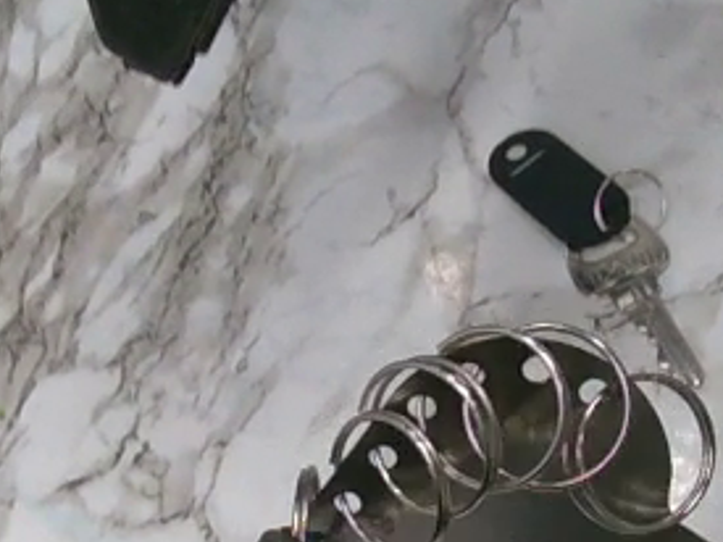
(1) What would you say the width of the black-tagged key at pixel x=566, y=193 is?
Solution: 0.8 inches
